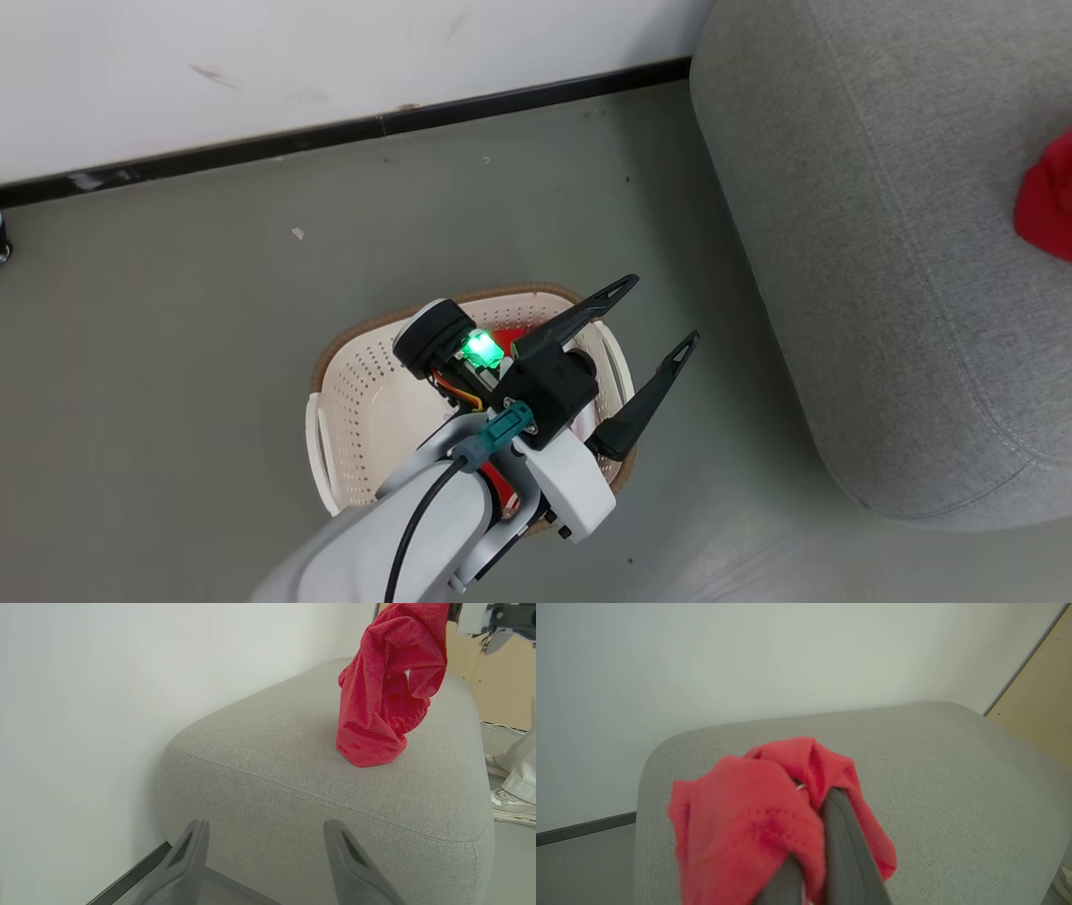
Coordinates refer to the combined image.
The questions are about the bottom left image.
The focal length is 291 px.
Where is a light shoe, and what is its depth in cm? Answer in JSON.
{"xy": [522, 807], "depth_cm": 86.8}
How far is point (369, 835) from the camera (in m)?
0.365
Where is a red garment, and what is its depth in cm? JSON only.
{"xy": [391, 694], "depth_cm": 37.6}
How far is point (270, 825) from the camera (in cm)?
41.8
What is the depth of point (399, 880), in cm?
35.7
